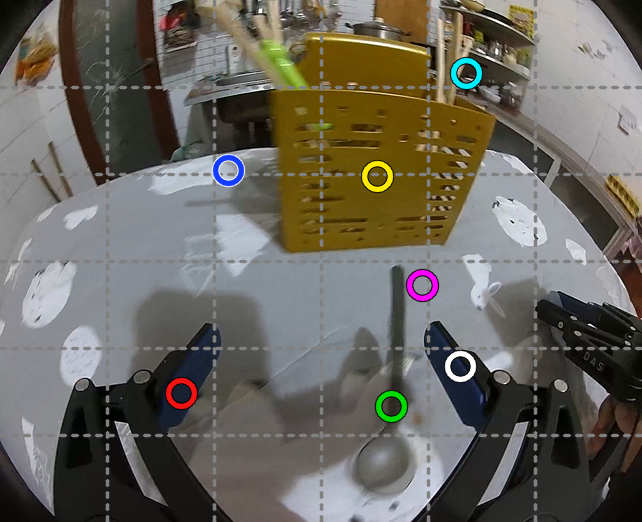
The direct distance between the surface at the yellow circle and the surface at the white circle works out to 12.3 cm.
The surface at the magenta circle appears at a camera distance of 18.2 cm.
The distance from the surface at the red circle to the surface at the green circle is 11.6 cm.
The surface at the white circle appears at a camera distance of 7.3 cm.
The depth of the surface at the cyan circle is 128.3 cm.
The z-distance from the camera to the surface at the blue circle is 27.0 cm.
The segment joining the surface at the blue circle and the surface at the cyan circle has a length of 207.8 cm.
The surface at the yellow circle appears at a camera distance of 15.3 cm.
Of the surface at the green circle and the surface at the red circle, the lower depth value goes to the surface at the red circle.
